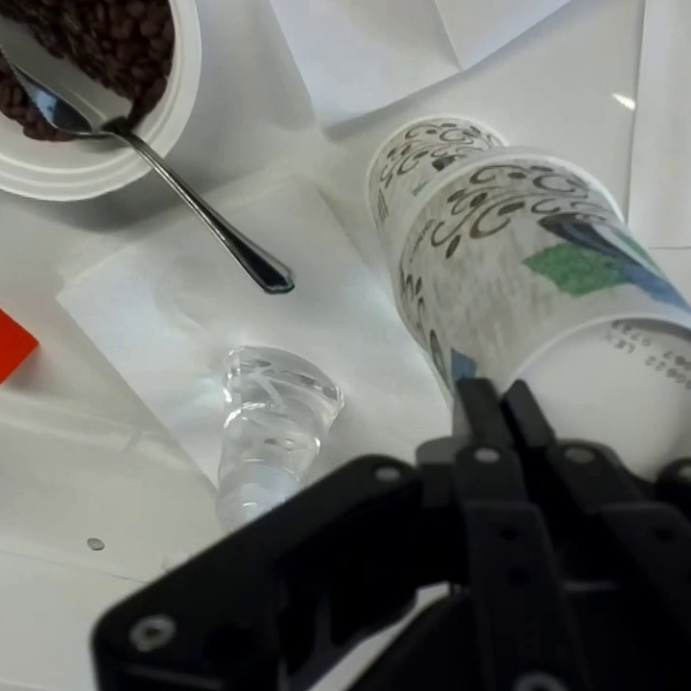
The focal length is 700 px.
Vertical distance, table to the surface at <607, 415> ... 9.7 in
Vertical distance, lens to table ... 15.5 in
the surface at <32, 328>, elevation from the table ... 0.0 in
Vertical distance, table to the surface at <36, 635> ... 2.4 in
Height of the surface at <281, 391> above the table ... 1.4 in
